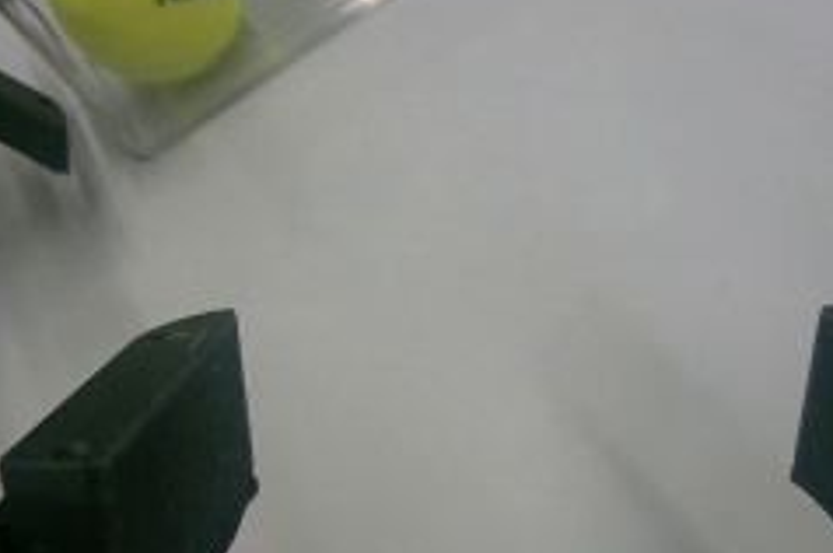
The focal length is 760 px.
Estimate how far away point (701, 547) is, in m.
0.161
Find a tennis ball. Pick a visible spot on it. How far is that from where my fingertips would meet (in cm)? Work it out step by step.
Where the fingertips would meet: pixel (531, 414), depth ≈ 11.2 cm
Tennis ball: pixel (145, 5), depth ≈ 25.6 cm
Forward = object depth − fingertip depth = 25.6 − 11.2 = 14.4 cm
Right of the fingertips ≈ -11.9 cm
Down from the fingertips ≈ -13.0 cm
Distance = √(forward² + right² + down²) = √(14.4² + (-11.9)² + (-13.0)²) = 22.8 cm
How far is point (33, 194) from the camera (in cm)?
29.9
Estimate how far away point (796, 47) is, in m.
0.222
